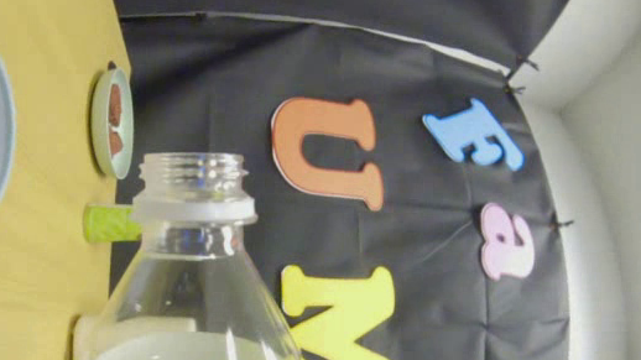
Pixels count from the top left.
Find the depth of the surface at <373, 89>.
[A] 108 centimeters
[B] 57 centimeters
A
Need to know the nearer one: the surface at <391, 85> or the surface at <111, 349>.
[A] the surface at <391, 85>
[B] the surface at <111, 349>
B
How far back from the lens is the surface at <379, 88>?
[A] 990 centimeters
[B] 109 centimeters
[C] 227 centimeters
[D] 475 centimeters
B
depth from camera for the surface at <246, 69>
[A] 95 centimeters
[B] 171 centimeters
A
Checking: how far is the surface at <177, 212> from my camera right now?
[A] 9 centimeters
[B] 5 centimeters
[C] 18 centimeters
A
